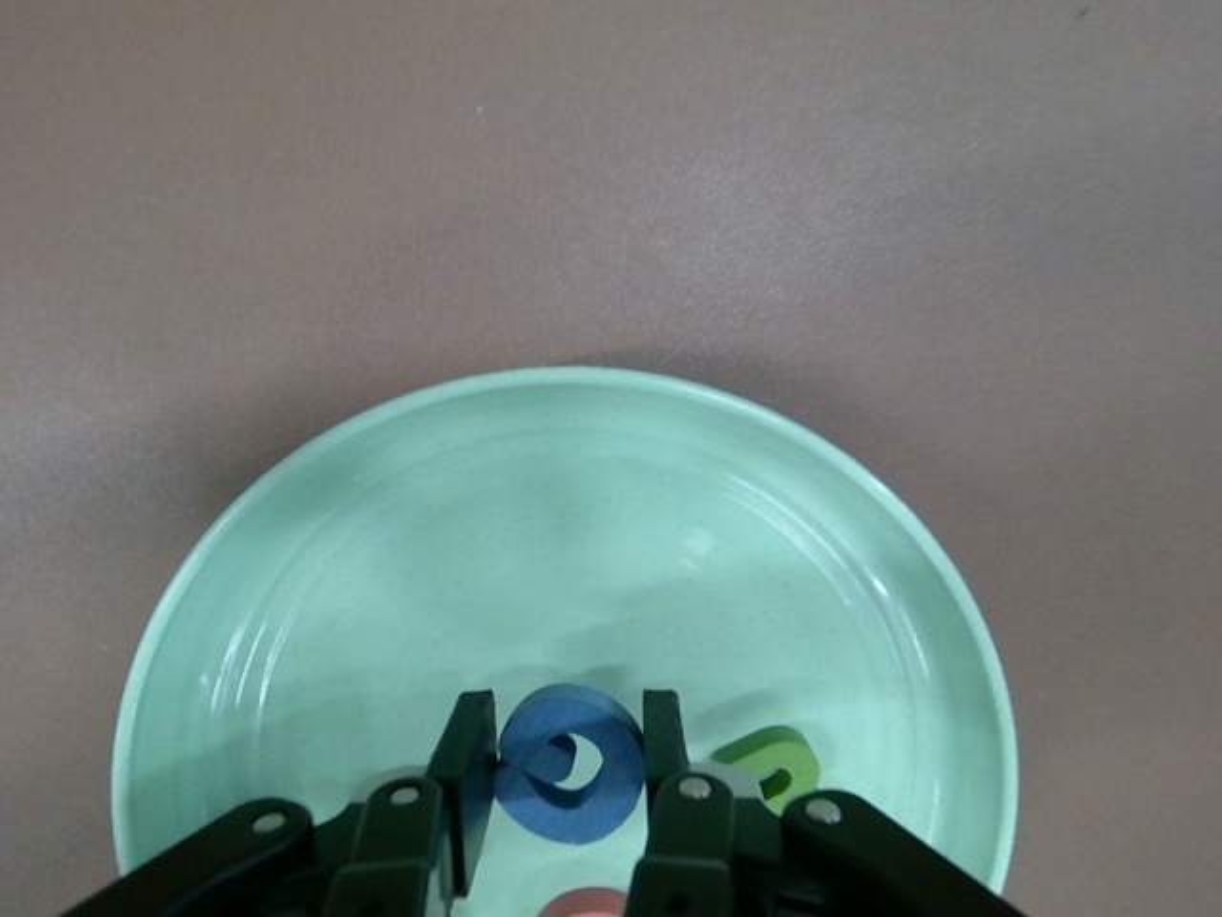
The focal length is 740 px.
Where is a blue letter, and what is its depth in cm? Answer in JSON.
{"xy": [569, 767], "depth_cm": 15.1}
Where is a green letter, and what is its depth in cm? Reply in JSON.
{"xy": [772, 767], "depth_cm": 17.8}
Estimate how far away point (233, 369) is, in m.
0.17
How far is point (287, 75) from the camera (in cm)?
16.1
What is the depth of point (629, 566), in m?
0.18
